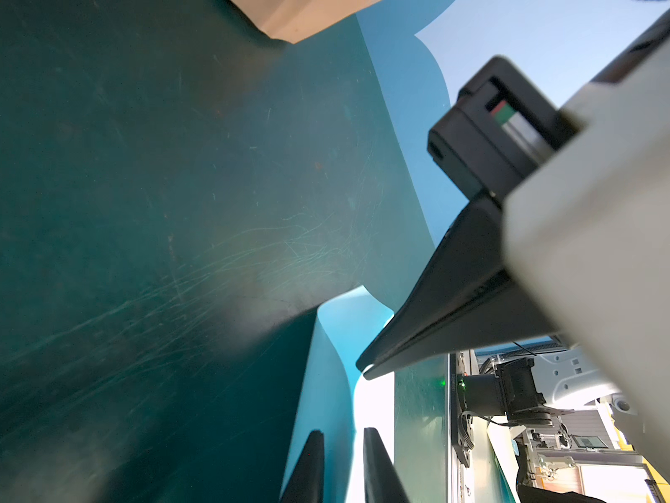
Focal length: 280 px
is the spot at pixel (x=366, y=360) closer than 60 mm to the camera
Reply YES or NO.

NO

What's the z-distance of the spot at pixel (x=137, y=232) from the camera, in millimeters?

Roughly 101 mm.

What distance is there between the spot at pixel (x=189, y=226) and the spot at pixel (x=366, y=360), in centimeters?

9.6 cm

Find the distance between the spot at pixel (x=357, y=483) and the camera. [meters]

The depth is 0.093 m.

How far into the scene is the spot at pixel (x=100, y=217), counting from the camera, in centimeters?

Maybe 9.3 cm.

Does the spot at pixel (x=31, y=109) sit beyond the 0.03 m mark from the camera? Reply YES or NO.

YES

